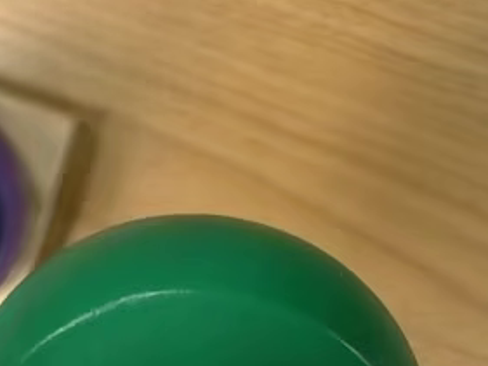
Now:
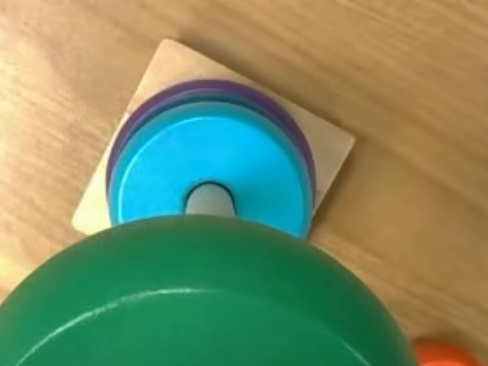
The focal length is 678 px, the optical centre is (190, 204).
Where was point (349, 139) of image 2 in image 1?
[64, 123]
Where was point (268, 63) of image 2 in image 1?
out of view
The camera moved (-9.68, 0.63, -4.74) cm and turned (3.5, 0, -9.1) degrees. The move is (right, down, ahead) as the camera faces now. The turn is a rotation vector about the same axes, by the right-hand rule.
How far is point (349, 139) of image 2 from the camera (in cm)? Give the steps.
Match in image 1: (64, 123)
Lens distortion: small
Corrected for the turn = (64, 123) rotated by (-3.5, 0, 9.1) degrees = (76, 146)
Parallax in x = 76 - 349 = -273 px
Pixels from centre = 76 - 190 = -114 px
Depth = (focal length * move right - pixels from centre * move ahead) / parallax = (678 * (-9.68) - (-114) * (-4.74)) / (-273) = (-6563.04 - 540.36) / (-273) = -7103.4 / (-273) = 26.0 cm
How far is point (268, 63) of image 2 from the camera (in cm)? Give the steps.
Match in image 1: out of view, so can't triangulate
Depth by eye ≈ 27.5 cm
